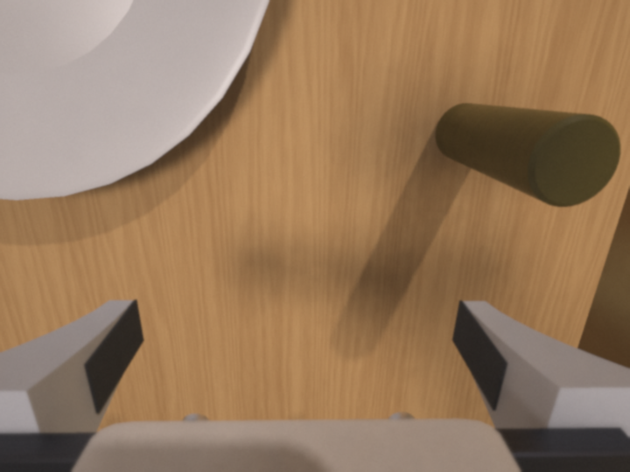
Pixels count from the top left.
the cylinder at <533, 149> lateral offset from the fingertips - right by 6.3 centimetres
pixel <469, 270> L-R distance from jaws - right by 8.9 centimetres
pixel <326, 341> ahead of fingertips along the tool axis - 8.3 centimetres
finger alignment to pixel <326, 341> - right by 1.3 centimetres and down by 7.0 centimetres
